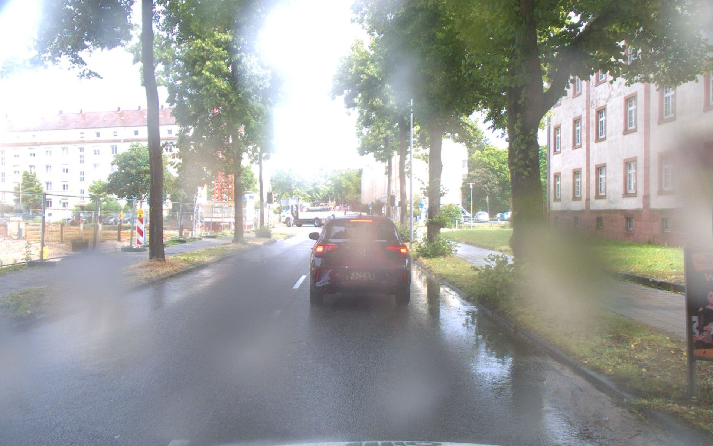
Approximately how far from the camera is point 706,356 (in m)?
4.87

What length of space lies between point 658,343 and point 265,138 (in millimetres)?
26640

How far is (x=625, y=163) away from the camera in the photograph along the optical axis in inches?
1313

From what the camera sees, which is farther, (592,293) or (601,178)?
(601,178)

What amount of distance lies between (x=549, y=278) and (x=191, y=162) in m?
21.1

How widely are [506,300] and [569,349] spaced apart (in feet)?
9.04

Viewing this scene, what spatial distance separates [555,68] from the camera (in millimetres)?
10060

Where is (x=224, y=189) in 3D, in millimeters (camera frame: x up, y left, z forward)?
(3056, 14850, 64784)

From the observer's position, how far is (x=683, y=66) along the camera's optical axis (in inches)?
503

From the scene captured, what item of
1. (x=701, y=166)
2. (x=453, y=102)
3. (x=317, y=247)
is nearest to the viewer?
(x=317, y=247)

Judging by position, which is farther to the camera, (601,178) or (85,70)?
(601,178)

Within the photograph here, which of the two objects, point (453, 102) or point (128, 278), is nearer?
point (128, 278)

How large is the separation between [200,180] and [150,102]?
1126 cm

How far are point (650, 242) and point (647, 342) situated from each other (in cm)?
2615

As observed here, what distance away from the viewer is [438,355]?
9.66 m

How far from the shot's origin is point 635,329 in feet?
24.5

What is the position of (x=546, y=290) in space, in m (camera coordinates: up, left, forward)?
(-1.06, -2.88, 9.37)

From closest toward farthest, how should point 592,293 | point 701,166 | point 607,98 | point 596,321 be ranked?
point 596,321, point 592,293, point 701,166, point 607,98

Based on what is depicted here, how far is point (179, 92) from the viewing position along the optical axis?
28274 mm

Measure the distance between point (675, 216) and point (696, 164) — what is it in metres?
2.70

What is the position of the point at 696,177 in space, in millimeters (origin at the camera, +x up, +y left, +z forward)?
(1761, -14805, 26567)

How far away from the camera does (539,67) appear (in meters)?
9.76

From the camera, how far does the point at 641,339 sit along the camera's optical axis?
6.98 meters
